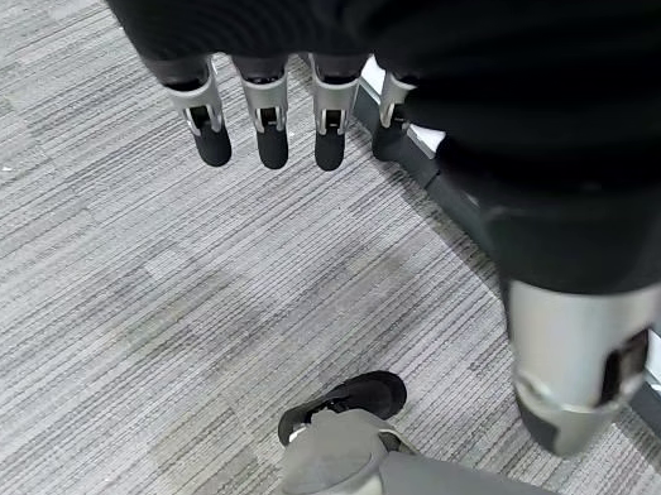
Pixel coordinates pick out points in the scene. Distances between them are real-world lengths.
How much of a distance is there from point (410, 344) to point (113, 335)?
44.6cm

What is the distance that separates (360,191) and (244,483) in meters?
0.480

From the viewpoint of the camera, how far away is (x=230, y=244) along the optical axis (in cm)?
63.7

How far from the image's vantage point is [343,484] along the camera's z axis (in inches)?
9.65

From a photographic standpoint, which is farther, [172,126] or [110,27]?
[110,27]

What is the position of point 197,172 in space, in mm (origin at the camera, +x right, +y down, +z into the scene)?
(-229, -130, 675)

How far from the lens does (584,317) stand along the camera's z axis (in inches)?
2.71

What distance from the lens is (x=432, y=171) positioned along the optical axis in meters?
0.635

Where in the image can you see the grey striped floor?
[65, 280]

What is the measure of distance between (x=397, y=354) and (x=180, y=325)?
13.13 inches

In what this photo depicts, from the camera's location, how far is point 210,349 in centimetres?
58.1

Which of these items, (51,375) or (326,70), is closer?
(326,70)

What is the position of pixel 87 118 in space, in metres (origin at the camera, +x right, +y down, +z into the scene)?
(-0.429, -0.229, 0.694)

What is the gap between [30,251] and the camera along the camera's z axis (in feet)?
1.987

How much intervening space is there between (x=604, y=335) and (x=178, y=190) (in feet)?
2.214

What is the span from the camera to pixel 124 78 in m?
0.730

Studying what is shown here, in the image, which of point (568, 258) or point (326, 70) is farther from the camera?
point (326, 70)

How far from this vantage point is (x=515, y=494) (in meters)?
0.149
